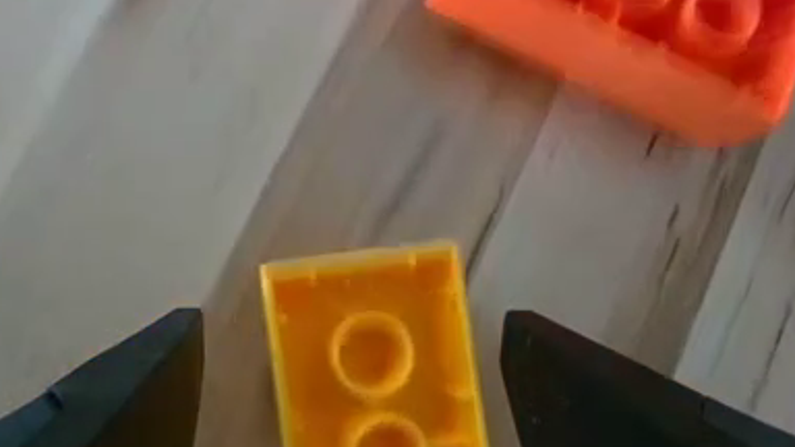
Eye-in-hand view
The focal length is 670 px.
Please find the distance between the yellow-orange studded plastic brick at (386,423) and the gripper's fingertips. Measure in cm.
1.4 cm
